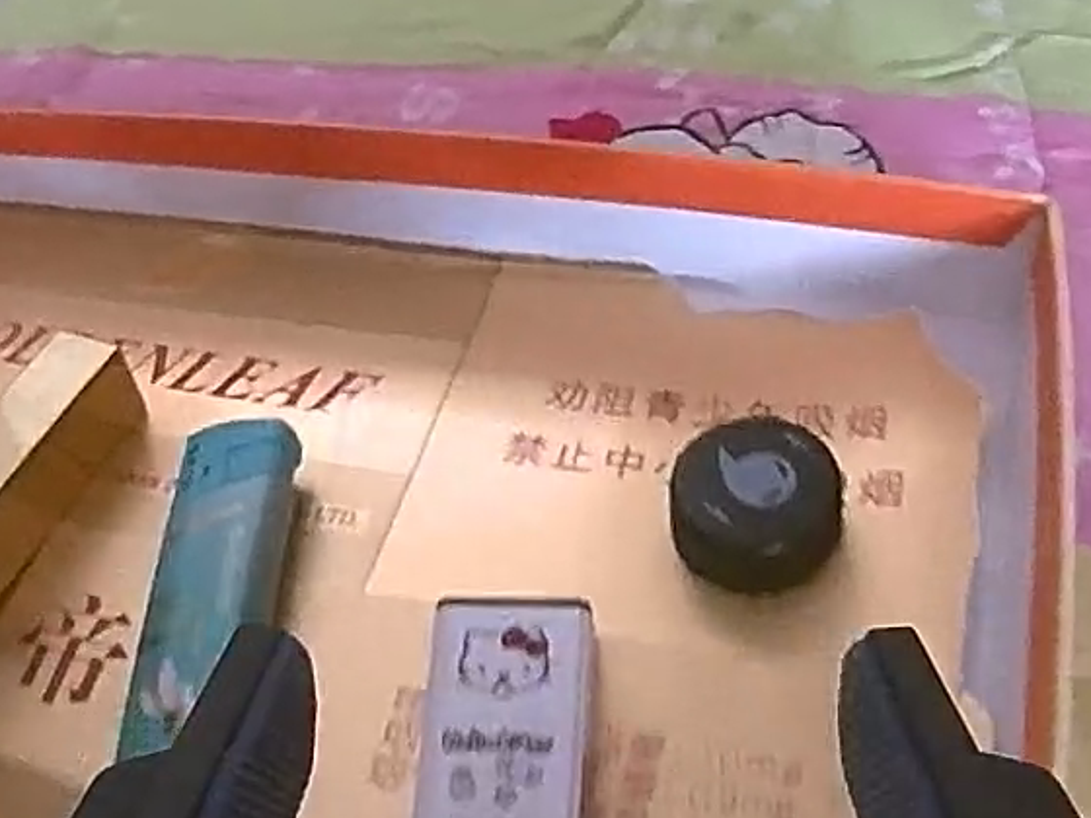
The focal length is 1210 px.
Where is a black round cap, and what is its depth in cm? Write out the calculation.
Location: (760, 501)
Edge pixels: (755, 413), (755, 596)
Apparent span = 596 - 413 = 183 px
True span ≈ 3.2 cm
Distance from the camera = focal length · true span / apparent span = 1210 · 3.2 / 183 = 21.2 cm
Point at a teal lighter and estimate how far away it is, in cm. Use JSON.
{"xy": [207, 575], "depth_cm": 19.3}
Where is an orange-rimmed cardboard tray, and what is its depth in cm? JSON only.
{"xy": [1035, 485], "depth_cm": 18.8}
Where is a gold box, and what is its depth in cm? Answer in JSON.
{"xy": [22, 476], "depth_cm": 20.8}
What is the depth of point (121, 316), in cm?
25.9
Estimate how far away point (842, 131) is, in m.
0.283
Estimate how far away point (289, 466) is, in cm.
21.0
